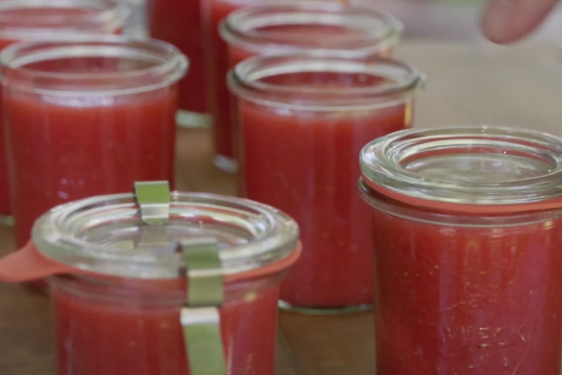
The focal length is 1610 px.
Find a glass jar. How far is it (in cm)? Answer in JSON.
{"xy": [319, 159], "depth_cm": 56.8}
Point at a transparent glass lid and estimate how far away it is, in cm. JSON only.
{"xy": [158, 244], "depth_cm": 47.4}
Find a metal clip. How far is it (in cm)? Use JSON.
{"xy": [153, 201], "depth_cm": 49.1}
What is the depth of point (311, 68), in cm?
62.6
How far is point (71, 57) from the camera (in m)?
0.635
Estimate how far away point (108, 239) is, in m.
0.476
